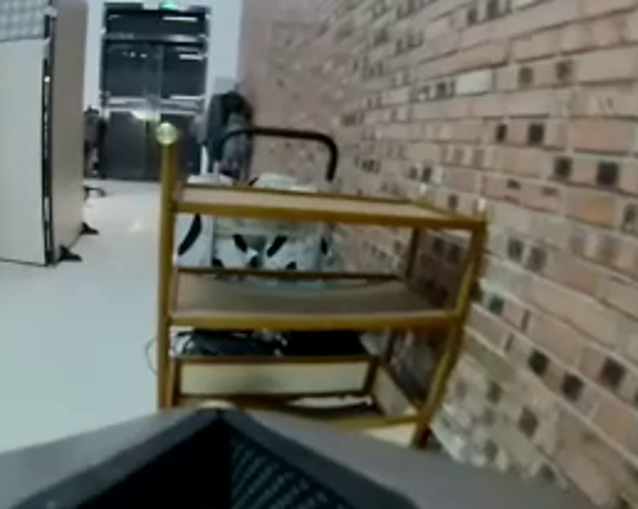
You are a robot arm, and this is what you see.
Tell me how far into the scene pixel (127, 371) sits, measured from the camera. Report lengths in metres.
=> 1.12 m
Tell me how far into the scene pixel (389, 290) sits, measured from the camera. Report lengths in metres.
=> 0.99 m
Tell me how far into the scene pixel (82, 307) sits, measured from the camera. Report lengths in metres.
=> 1.46 m
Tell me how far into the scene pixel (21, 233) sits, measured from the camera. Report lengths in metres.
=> 1.69 m
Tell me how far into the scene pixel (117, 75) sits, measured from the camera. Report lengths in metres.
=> 4.59 m
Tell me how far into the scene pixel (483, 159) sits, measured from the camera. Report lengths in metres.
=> 0.88 m
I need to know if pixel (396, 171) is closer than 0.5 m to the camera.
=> no
